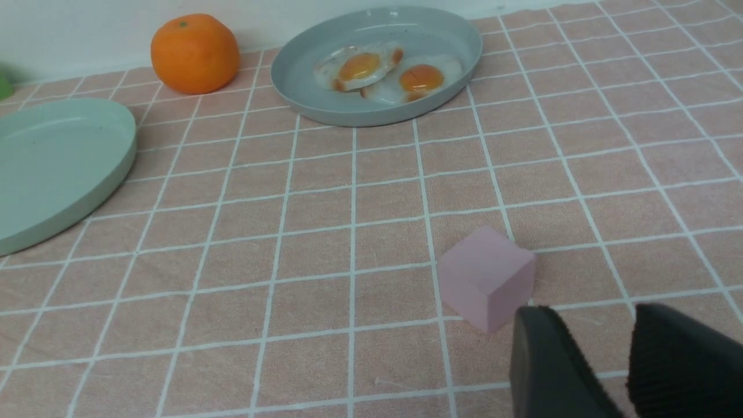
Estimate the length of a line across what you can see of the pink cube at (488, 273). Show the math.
Physical size ≈ 4.6 cm
Endpoints: (459, 313), (511, 242)
Apparent size = √((511 − 459)² + (313 − 242)²) = 88 px
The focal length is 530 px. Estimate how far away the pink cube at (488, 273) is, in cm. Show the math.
Depth = focal length × physical size ÷ apparent size = 530 × 4.6 ÷ 88 = 27.7 cm
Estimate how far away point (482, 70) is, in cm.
45.4
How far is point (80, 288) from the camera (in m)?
0.332
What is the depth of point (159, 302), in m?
0.314
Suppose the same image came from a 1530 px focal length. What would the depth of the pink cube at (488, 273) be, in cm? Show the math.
Depth = focal length × physical size ÷ apparent size = 1530 × 4.6 ÷ 88 = 80.0 cm
